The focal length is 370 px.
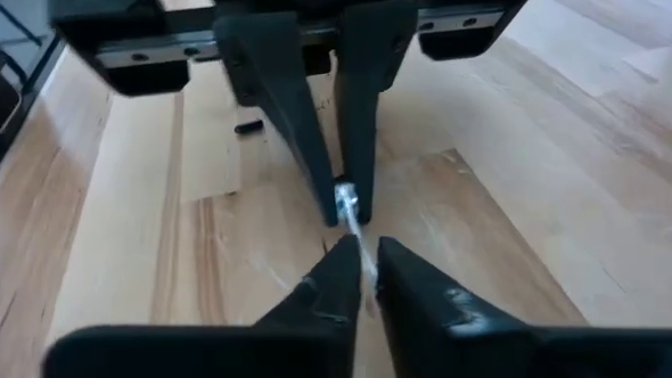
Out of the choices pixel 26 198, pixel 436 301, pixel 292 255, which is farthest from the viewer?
pixel 26 198

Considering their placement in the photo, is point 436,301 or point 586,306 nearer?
point 436,301

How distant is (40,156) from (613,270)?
10.54 inches

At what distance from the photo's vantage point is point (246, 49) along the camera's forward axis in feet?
0.407

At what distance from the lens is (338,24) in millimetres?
133

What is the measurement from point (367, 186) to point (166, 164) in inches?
4.31

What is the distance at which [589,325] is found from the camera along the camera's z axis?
116mm

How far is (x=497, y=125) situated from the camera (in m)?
0.187

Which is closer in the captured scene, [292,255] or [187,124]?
[292,255]

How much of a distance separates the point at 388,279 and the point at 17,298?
14.1 cm

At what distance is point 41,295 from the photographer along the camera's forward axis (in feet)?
0.443

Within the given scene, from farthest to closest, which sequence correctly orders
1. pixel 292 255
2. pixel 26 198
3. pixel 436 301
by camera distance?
pixel 26 198
pixel 292 255
pixel 436 301

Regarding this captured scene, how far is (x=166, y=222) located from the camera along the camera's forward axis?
157 mm

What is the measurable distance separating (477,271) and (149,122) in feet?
0.617

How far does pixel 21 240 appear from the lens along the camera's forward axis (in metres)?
0.154

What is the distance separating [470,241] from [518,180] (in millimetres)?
42

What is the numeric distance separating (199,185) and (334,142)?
0.068m

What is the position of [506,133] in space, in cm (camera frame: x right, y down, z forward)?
(8.4, -2.7, 18.3)

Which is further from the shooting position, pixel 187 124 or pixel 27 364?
pixel 187 124

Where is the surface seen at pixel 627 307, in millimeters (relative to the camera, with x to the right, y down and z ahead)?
(94, 39, 119)

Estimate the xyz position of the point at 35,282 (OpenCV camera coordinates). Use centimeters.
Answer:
(-11.6, 3.6, 13.9)

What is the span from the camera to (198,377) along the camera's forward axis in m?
0.035

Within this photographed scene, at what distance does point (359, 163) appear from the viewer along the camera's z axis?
5.15 inches
